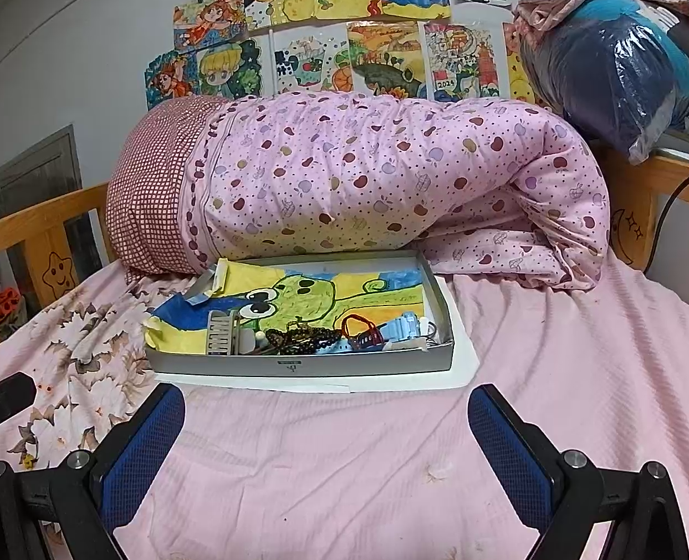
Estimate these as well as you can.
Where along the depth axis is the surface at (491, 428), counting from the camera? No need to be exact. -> 9 centimeters.
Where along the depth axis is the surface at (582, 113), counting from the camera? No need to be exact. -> 41 centimeters.
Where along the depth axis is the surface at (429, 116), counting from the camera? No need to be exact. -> 47 centimeters.
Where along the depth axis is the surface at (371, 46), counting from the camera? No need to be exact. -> 99 centimeters.
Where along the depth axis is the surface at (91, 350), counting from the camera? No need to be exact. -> 38 centimeters.
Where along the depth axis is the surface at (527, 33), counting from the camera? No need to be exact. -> 47 centimeters.
